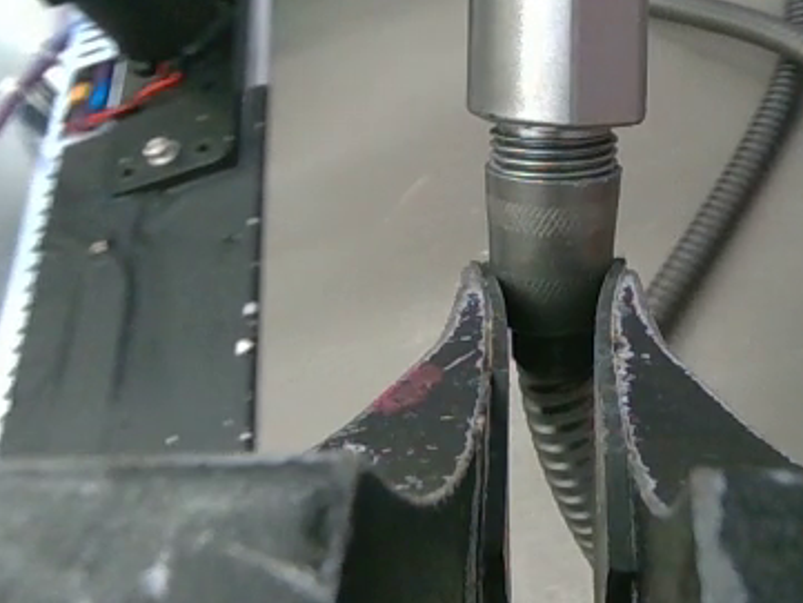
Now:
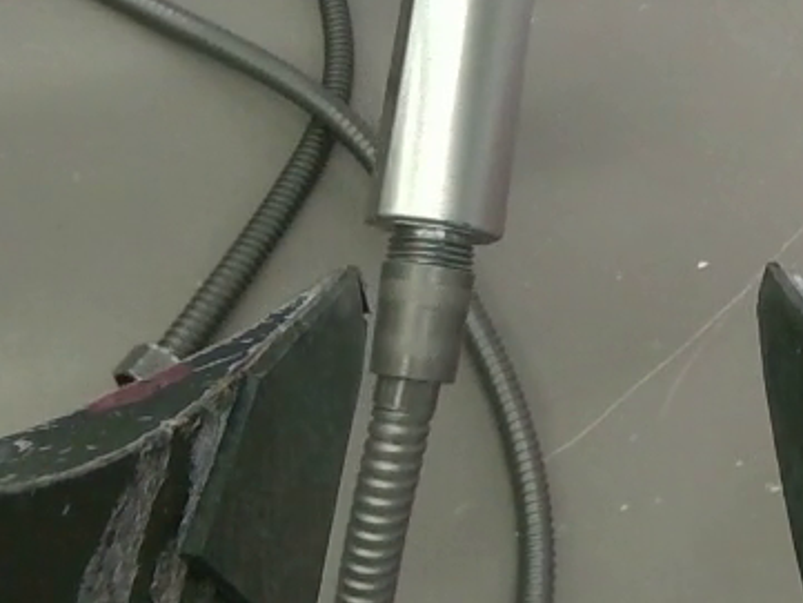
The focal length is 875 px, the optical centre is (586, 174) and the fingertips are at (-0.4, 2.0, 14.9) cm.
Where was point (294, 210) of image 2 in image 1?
[771, 155]
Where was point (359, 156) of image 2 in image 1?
out of view
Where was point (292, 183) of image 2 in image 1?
[764, 127]
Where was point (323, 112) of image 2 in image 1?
[788, 47]
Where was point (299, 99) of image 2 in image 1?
[760, 39]
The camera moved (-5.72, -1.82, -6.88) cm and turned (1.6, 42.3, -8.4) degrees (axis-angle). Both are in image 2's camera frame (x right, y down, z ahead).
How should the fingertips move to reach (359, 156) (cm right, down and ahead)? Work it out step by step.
Same point in image 1: out of view, so can't triangulate
Depth ≈ 38.4 cm
Right of the camera = (x - centre x) · depth / focal length = (359 - 586) · 38.4 / 875 = -10.0 cm
Down from the camera = (y - centre y) · depth / focal length = (156 - 174) · 38.4 / 875 = -0.8 cm
From the fingertips = (right, down, depth) - fingertips = (-10.0, -0.8, 38.4) - (-0.4, 2.0, 14.9) = (-9.6, -2.8, 23.5) cm
Would closing now pinch that exact spot? no
